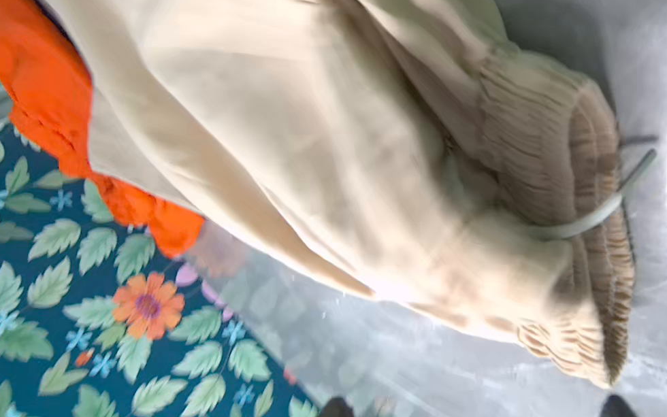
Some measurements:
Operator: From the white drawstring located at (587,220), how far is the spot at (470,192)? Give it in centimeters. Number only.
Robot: 4.3
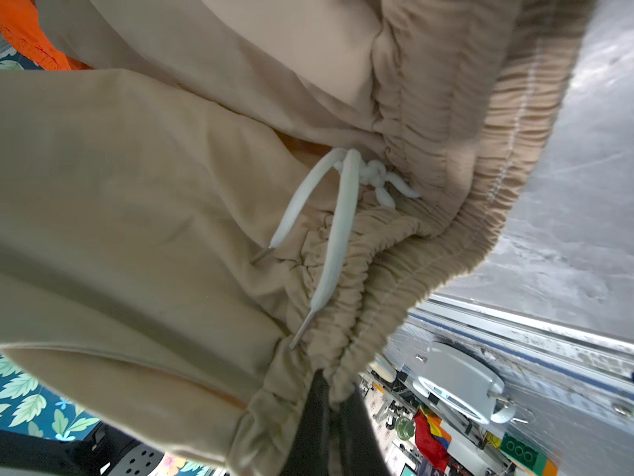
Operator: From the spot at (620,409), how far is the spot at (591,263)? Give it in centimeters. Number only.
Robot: 16.2
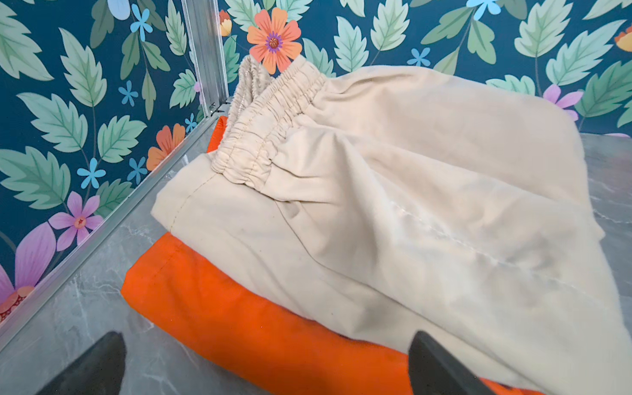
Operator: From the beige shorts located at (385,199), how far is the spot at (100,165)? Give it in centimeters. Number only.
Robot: 31.1
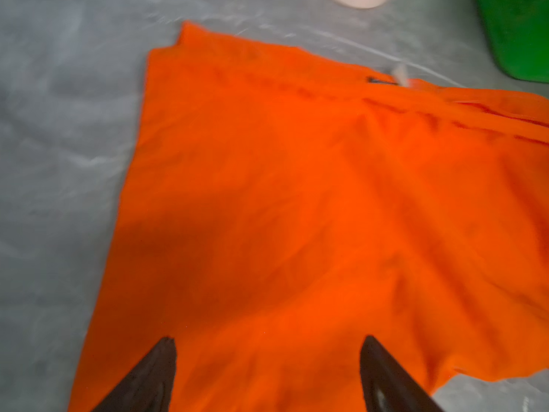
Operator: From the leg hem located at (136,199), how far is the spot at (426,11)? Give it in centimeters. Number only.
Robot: 41.1
